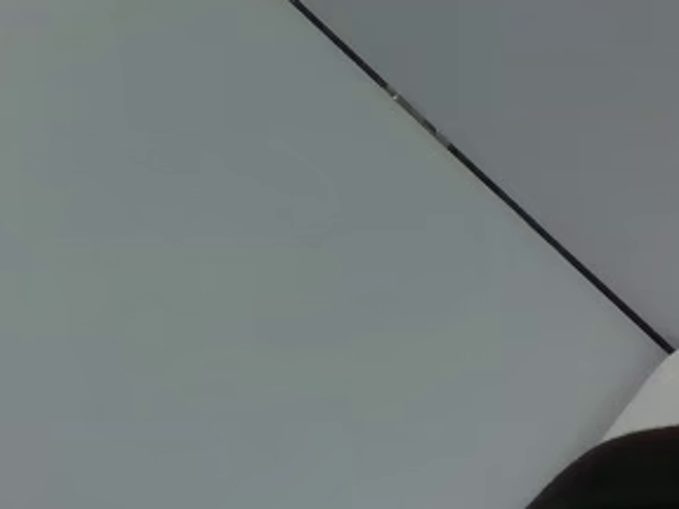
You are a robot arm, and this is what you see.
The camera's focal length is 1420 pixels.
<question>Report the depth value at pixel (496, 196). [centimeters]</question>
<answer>approximately 91.6 centimeters</answer>
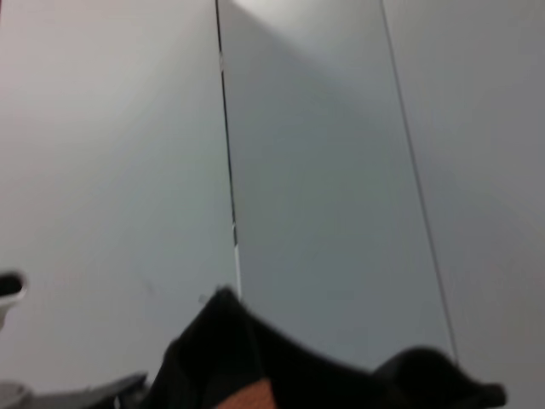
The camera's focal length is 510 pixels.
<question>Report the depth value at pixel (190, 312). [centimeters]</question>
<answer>approximately 86.7 centimeters</answer>
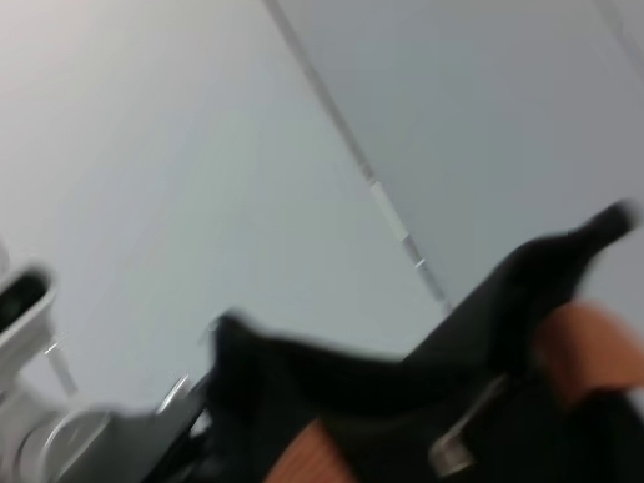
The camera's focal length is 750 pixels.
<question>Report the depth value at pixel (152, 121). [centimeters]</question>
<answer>approximately 89.3 centimeters</answer>
